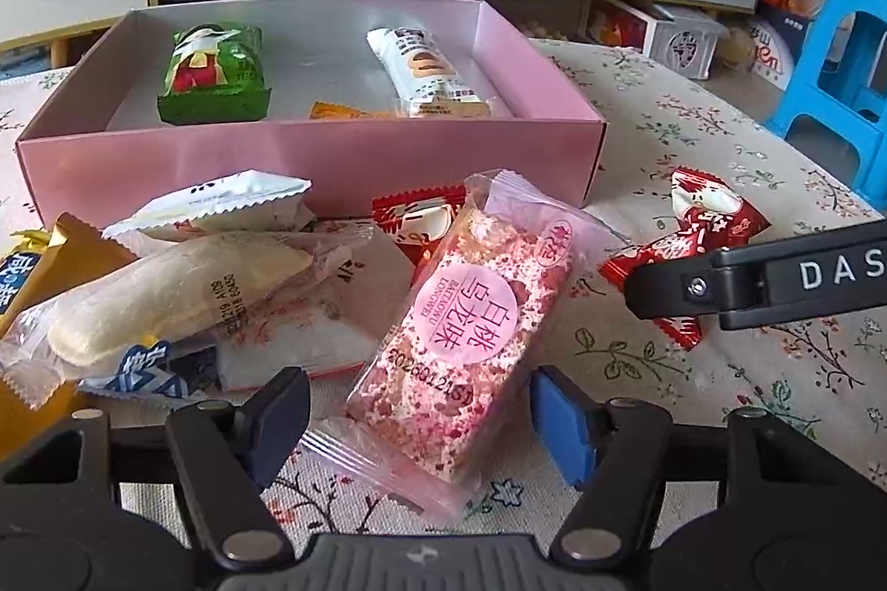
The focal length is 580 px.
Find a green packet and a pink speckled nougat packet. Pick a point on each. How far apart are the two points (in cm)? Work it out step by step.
Green packet: pixel (214, 72), depth ≈ 25.4 cm
Pink speckled nougat packet: pixel (465, 328), depth ≈ 13.9 cm
Gap in the image plane ≈ 15.0 cm
Depth gap = 25.4 - 13.9 = 11.5 cm
Distance = √(gap in the image plane² + depth gap²) = √(15.0² + 11.5²) = 18.9 cm
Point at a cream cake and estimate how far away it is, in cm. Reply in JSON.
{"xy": [170, 299], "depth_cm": 14.0}
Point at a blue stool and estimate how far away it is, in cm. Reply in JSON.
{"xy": [880, 75], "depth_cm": 109.9}
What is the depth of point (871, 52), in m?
1.065
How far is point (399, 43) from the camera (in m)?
0.332
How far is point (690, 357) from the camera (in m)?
0.188
